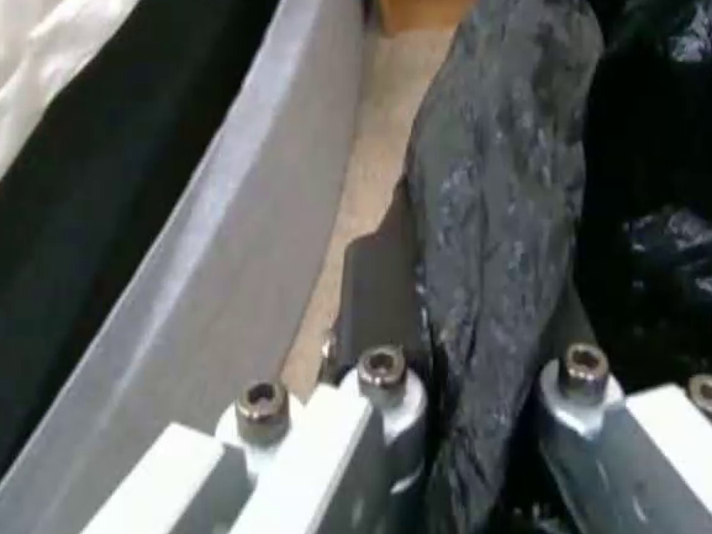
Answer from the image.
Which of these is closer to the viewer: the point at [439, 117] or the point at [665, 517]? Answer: the point at [665, 517]
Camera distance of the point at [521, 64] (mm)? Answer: about 113 millimeters
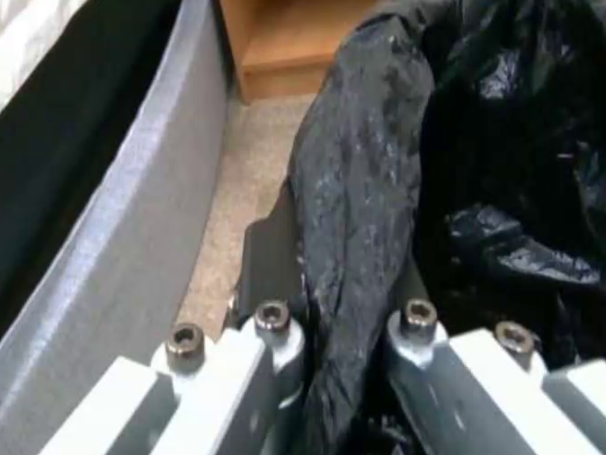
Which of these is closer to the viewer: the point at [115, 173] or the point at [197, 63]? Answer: the point at [115, 173]
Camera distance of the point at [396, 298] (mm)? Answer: about 101 millimeters
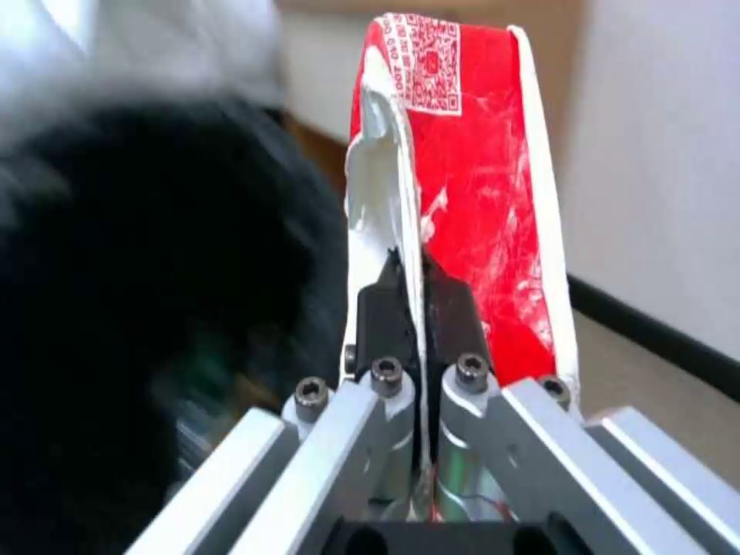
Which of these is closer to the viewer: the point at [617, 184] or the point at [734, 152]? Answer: the point at [734, 152]
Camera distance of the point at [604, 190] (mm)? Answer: about 649 millimeters
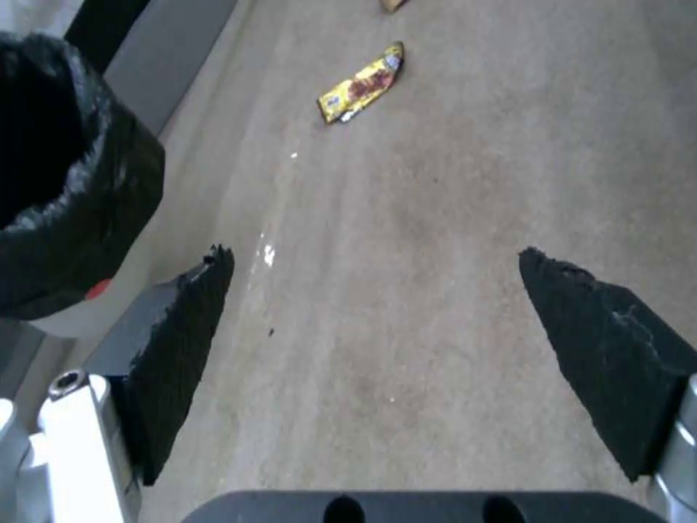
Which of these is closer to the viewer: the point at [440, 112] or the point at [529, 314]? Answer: the point at [529, 314]
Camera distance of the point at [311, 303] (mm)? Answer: about 567 millimeters
